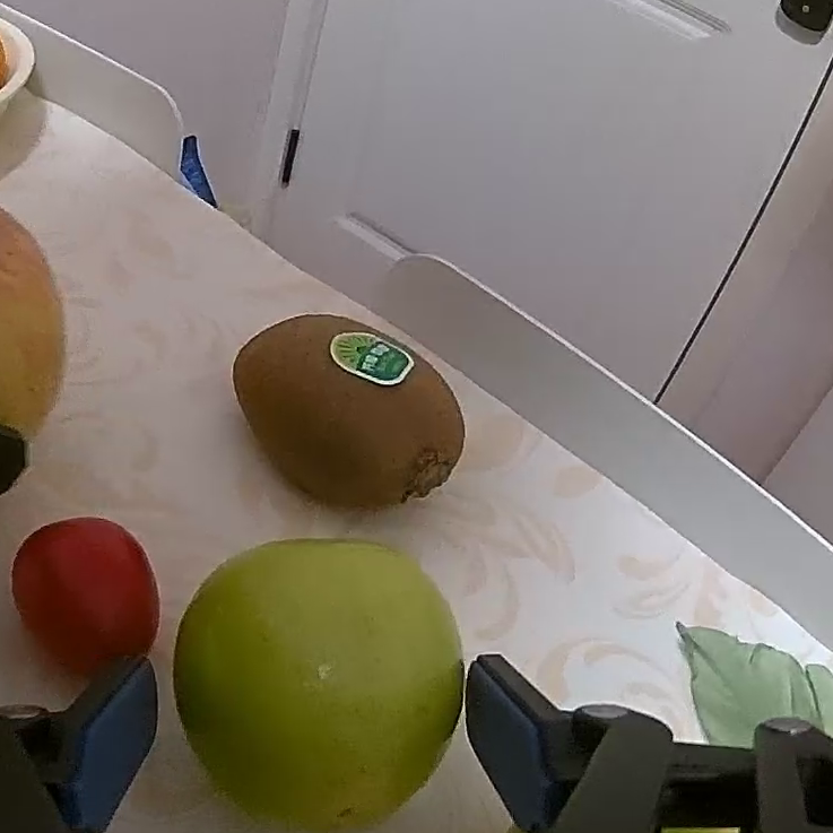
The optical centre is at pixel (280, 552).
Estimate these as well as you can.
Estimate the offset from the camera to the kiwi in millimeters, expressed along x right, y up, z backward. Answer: (11, 13, -200)
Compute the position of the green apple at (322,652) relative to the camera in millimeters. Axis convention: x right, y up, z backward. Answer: (2, -26, -120)
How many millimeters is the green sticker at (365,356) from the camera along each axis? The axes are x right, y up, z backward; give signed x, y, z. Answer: (15, 29, -207)
